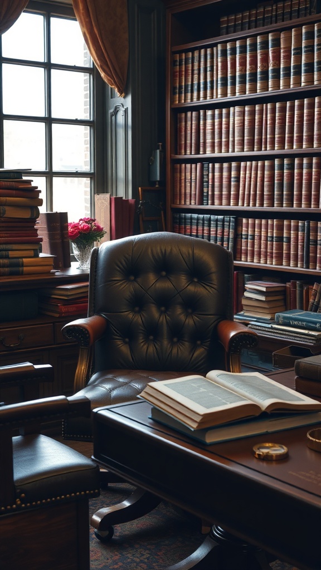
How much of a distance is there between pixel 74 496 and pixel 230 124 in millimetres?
2502

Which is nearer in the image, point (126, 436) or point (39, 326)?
point (126, 436)

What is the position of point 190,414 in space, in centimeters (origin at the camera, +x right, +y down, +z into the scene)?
(6, 28, 139)

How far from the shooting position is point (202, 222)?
12.6ft

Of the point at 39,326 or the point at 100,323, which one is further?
the point at 39,326

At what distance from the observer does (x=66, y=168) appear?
396 centimetres

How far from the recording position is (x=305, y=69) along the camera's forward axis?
322cm

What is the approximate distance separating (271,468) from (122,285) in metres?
1.61

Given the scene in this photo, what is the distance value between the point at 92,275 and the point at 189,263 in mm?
435

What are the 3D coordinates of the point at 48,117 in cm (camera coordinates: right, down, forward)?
(-66, -100, 384)

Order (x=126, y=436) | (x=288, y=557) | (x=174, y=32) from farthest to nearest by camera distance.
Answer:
(x=174, y=32) → (x=126, y=436) → (x=288, y=557)

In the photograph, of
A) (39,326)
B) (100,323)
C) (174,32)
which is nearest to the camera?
(100,323)

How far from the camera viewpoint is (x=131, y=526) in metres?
2.34

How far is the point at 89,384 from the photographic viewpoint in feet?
8.17

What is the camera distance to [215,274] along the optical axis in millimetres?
2795

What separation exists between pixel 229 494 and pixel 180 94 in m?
3.00

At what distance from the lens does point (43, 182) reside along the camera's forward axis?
3.88 metres

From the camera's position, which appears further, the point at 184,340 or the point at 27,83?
the point at 27,83

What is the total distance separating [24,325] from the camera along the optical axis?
10.5 ft

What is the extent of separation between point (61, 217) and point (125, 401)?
1.52 metres

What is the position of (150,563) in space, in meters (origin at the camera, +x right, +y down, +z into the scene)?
(-0.03, 0.90, 2.09)

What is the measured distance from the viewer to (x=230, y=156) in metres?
3.62

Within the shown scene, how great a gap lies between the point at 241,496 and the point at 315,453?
20cm
